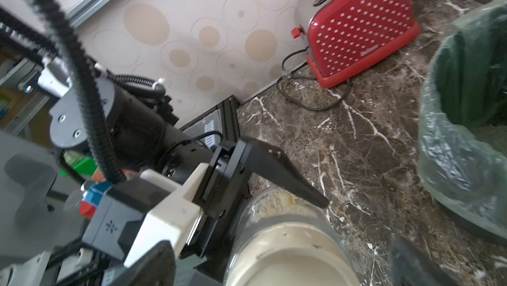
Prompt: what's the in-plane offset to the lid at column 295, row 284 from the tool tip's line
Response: right: 7 millimetres, then down: 36 millimetres

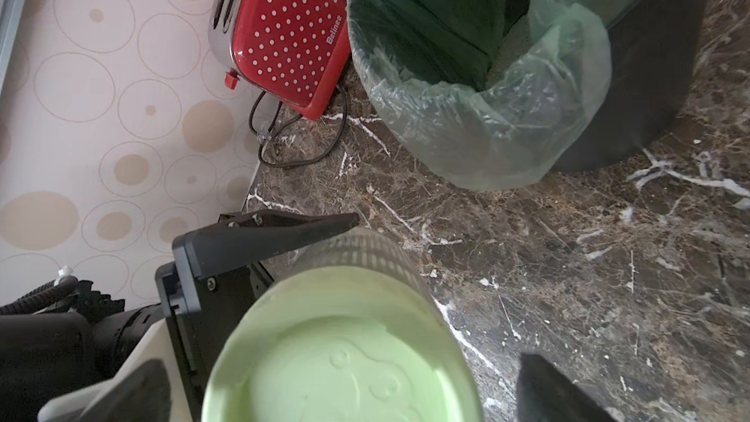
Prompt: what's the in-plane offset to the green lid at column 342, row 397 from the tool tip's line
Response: left: 0 millimetres, then down: 4 millimetres

